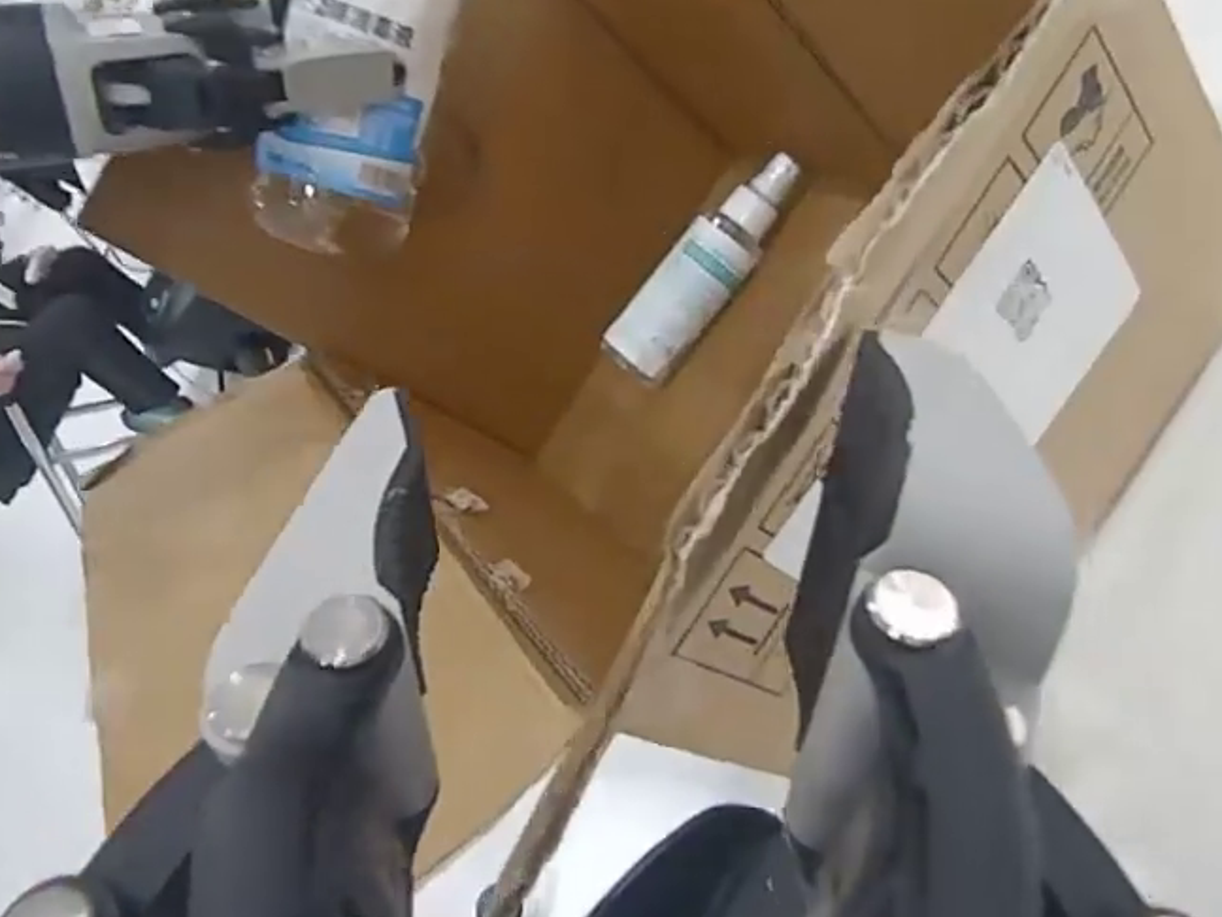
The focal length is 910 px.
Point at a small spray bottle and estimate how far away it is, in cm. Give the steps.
Location: (704, 274)
Edge pixels: (626, 369), (792, 159)
Size in the image = √((792 - 626)² + (369 - 159)²) = 268 px
True size ≈ 13.7 cm
Depth = focal length × true size / size in the image = 910 × 13.7 / 268 = 46.5 cm
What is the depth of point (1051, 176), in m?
0.221
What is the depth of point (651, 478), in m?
0.464
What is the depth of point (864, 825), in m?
0.077
